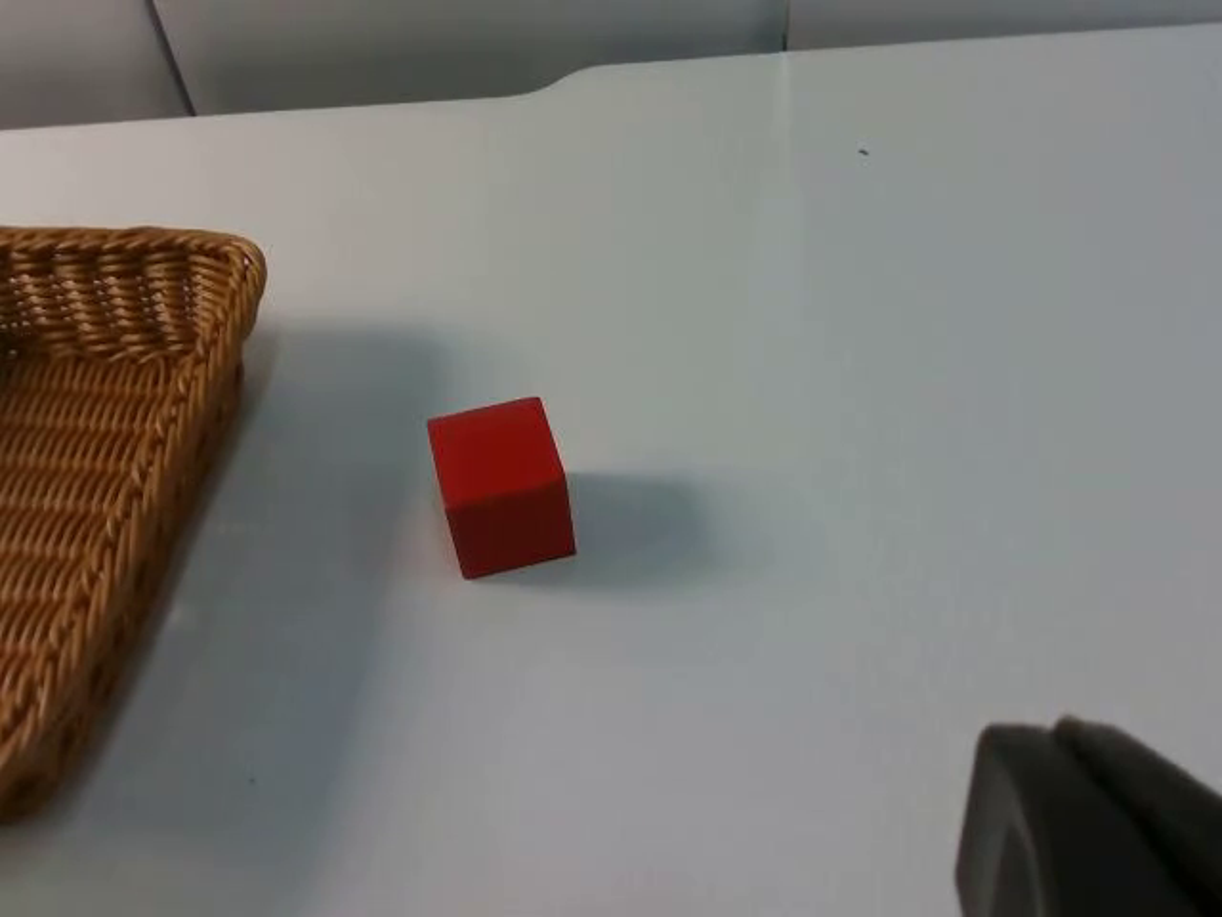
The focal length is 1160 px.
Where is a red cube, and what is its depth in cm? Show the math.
Location: (493, 453)
Edge pixels: (485, 408), (521, 565)
Size in pixels = √((521 − 485)² + (565 − 408)²) = 161 px
True size ≈ 6.7 cm
Depth = focal length × true size ÷ size in pixels = 1160 × 6.7 ÷ 161 = 48.3 cm
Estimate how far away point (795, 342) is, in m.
0.58
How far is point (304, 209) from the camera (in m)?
0.68
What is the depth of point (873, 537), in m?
0.49
